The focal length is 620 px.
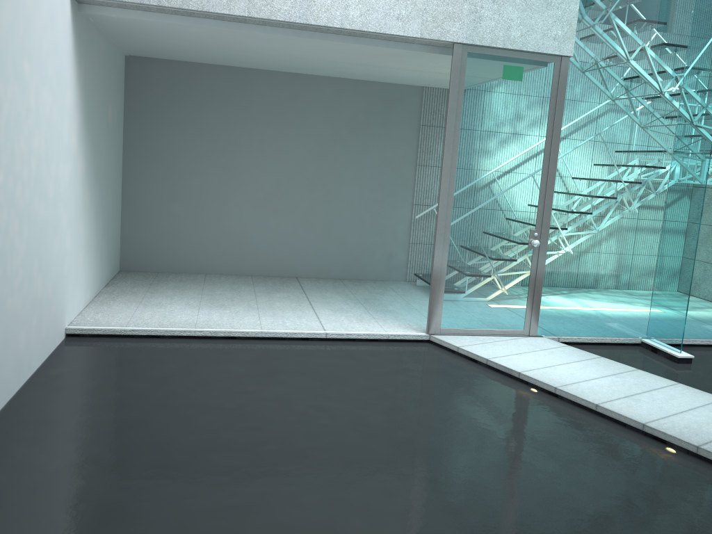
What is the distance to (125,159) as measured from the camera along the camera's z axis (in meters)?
5.75

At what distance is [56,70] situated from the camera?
3.47m

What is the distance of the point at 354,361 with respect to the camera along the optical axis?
3904 millimetres

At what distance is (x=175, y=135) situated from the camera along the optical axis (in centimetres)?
581

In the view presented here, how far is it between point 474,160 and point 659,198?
1.52 m

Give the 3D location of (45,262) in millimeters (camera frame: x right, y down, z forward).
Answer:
(-1732, 94, 3437)

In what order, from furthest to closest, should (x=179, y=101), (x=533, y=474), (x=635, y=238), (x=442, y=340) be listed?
(x=179, y=101), (x=635, y=238), (x=442, y=340), (x=533, y=474)

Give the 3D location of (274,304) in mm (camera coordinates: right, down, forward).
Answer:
(-660, 477, 5020)

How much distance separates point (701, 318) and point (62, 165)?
4.80 metres

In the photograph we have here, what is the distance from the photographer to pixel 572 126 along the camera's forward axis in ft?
14.6

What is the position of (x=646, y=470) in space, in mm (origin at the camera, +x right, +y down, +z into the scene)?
(1285, 994, 2727)

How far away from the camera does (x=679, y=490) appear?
8.42 ft

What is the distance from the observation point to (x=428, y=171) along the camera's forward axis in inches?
249

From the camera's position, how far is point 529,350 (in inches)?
168

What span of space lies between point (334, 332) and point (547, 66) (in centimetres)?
240

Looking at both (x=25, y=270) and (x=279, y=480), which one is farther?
(x=25, y=270)

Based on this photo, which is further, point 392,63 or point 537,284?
point 392,63

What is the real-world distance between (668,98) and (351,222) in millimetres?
3031

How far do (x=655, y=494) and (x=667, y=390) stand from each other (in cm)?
128

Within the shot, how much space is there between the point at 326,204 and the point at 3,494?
4.32 meters

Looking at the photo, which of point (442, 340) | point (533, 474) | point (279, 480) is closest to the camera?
point (279, 480)

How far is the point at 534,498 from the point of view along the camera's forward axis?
2.41 m

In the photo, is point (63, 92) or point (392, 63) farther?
point (392, 63)
